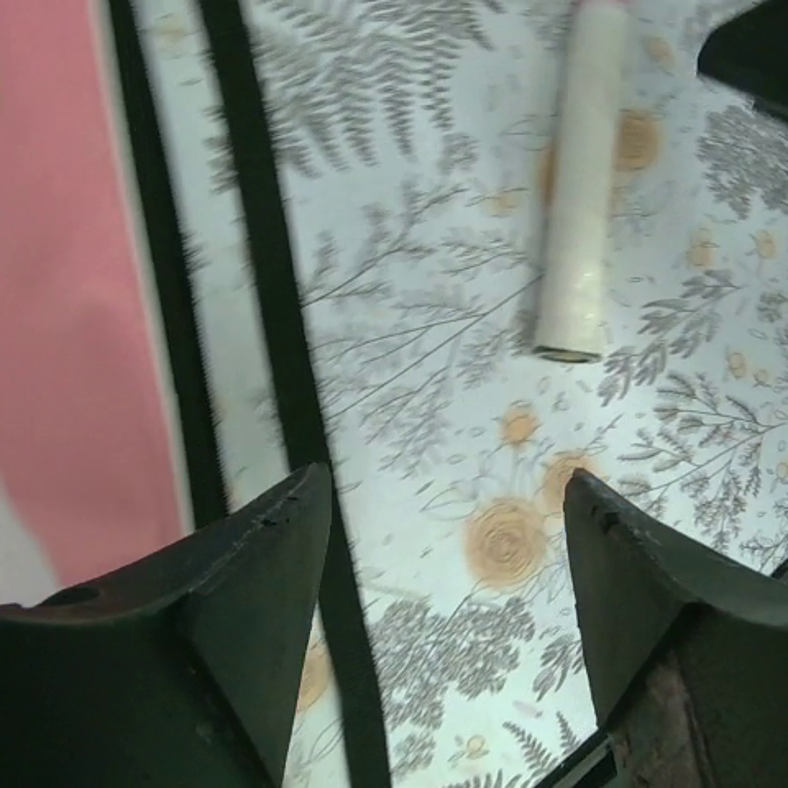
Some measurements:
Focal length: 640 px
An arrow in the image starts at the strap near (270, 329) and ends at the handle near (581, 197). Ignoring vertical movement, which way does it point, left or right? Right
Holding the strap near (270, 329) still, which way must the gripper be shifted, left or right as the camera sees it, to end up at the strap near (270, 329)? Left
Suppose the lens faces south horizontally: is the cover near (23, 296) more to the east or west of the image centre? East
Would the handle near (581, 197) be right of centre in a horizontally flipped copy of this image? No
